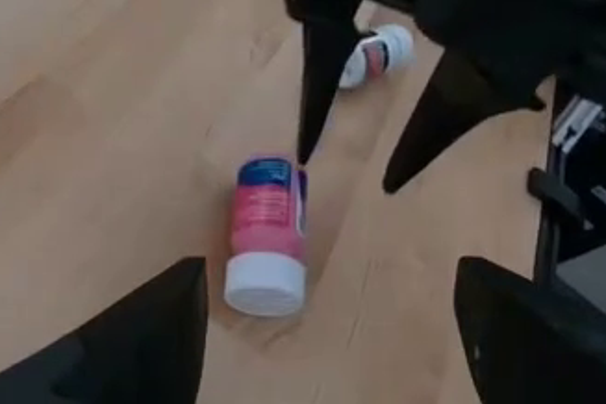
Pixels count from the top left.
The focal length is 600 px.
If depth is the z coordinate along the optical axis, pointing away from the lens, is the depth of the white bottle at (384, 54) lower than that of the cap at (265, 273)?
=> no
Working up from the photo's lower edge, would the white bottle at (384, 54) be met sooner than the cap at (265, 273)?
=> no
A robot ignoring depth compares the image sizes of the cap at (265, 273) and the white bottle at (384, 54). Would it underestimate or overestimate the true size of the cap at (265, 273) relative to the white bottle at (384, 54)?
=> overestimate
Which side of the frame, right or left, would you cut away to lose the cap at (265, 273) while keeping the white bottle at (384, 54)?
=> left
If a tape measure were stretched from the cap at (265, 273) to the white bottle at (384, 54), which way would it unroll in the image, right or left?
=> right
